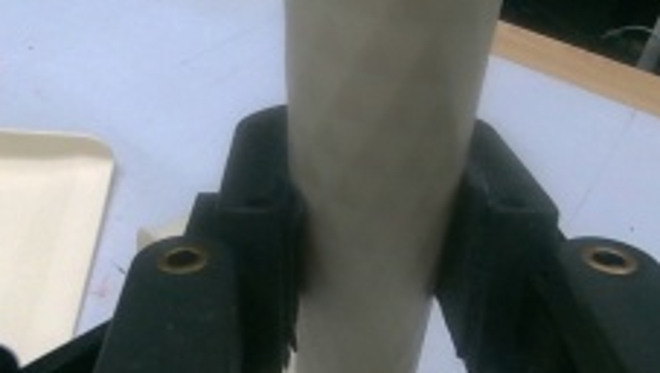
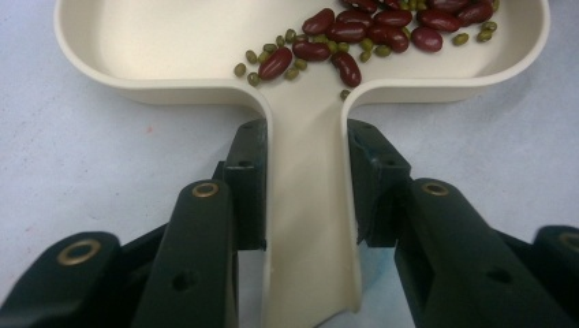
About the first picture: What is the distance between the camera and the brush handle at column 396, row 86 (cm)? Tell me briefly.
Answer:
6.9 cm from the camera.
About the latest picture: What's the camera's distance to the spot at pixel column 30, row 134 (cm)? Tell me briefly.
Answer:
Around 11.4 cm.
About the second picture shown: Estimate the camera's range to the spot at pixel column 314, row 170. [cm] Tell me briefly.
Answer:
The spot at pixel column 314, row 170 sits about 10.1 cm away.
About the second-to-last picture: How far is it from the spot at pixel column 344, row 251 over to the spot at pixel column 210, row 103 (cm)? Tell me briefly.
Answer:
~28.9 cm
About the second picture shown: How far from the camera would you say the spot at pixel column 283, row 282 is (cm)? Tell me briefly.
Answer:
It's about 9.2 cm away.
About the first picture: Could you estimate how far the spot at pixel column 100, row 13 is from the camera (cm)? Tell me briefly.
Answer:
42.9 cm, roughly.
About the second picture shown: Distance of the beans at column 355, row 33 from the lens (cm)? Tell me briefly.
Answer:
Around 10.9 cm.
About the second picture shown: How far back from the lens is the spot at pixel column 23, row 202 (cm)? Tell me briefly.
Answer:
It's roughly 10.8 cm from the lens.
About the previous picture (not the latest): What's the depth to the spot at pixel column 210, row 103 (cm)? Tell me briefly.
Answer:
Around 36.0 cm.
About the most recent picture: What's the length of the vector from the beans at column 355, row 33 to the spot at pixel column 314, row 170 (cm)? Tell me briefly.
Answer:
Straight line: 5.3 cm.
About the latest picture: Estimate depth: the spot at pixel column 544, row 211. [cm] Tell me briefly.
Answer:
Depth: 10.6 cm.
